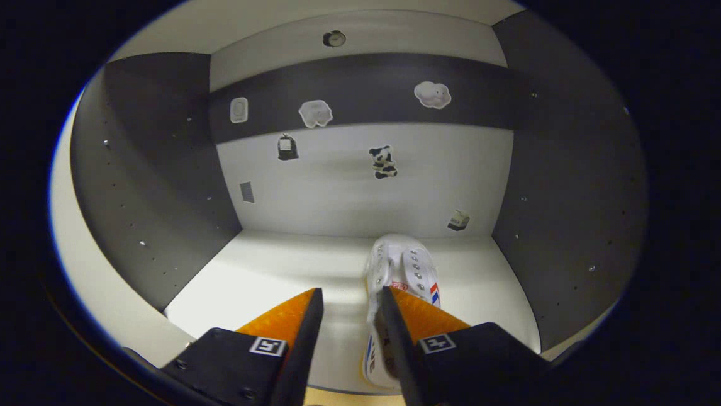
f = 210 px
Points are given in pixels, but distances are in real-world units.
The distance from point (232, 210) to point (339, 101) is 12.1 in.
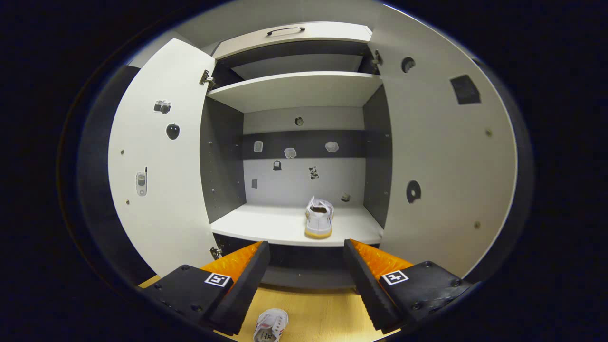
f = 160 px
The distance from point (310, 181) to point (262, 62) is 21.9 in.
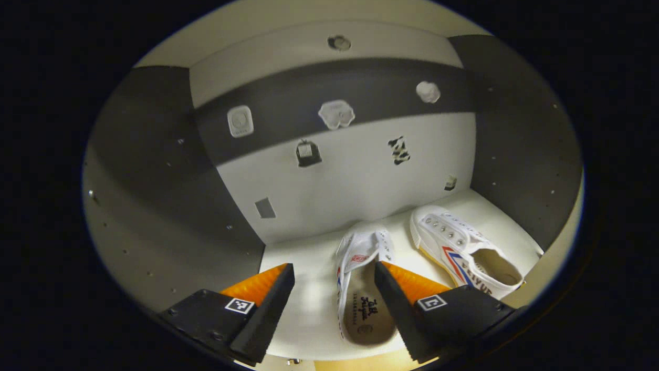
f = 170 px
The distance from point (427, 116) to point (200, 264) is 15.5 in.
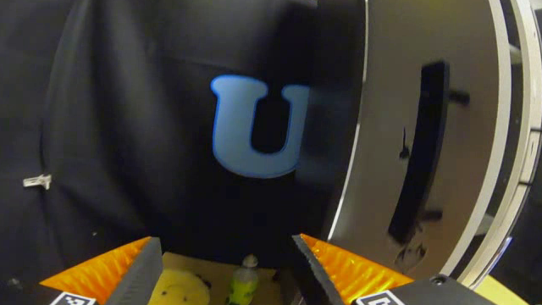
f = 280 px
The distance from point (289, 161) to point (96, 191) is 22.7 in.
